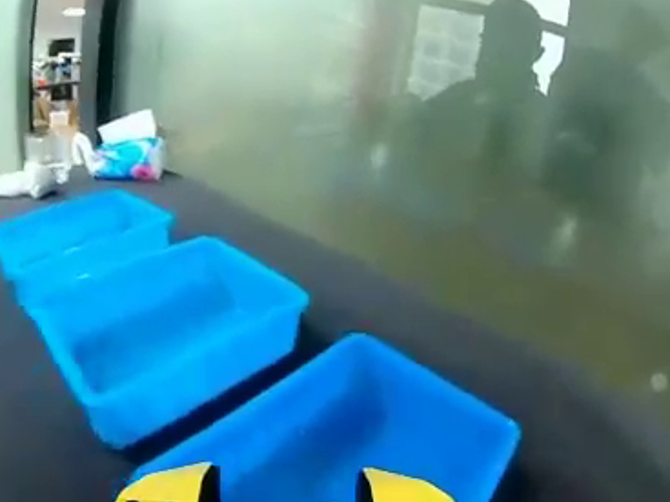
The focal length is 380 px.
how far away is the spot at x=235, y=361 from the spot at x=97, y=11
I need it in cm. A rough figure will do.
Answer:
~80 centimeters
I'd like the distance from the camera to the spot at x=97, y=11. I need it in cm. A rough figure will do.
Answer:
~58 centimeters
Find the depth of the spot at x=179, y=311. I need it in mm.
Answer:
~292 millimeters
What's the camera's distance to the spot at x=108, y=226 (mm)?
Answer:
~379 millimeters
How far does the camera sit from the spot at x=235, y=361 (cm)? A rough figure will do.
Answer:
~22 centimeters
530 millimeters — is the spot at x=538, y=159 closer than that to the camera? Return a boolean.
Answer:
true
